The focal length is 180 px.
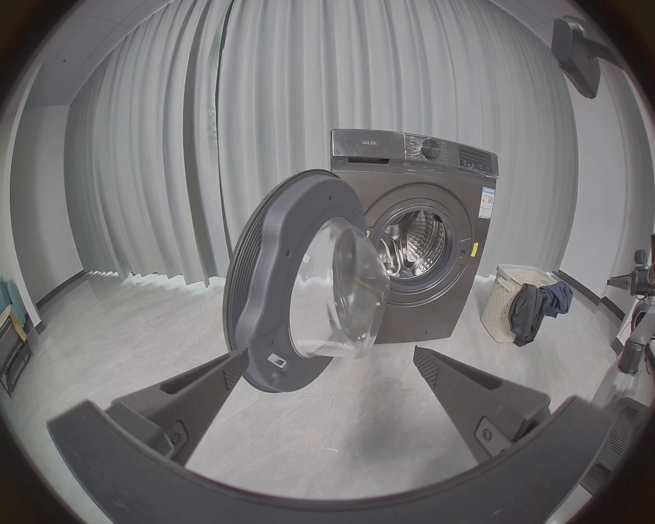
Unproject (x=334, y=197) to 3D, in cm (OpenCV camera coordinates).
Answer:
(1.3, -11.2, 29.8)

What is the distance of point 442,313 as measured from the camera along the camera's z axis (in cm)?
67.1

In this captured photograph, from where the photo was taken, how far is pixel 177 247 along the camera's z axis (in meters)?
1.009

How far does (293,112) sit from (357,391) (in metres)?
1.410

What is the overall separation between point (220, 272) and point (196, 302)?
305 millimetres

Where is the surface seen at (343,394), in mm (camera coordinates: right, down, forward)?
(58, 488, 556)

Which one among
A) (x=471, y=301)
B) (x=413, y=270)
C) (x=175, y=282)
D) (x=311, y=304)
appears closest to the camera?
(x=311, y=304)

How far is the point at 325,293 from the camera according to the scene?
0.826 ft

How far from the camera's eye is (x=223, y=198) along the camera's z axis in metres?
1.023

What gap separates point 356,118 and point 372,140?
0.606 meters

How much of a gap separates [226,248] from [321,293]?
1.185m

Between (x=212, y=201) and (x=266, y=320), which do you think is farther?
(x=212, y=201)

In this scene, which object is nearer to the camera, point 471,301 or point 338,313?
point 338,313

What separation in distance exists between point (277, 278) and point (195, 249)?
1180mm

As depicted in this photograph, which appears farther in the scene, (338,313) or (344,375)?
(344,375)

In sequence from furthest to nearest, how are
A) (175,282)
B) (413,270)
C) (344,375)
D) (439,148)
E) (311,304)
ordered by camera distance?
(175,282) > (413,270) > (344,375) > (439,148) > (311,304)

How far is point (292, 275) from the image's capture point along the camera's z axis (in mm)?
234

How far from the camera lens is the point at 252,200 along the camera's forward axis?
1.049 metres

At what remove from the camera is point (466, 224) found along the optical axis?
52.3 cm

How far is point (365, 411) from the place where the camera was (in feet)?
1.608

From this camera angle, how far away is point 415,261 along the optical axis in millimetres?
780

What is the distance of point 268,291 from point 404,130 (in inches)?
47.23

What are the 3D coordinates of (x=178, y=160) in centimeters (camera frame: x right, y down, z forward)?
(-90.3, -61.4, 79.1)
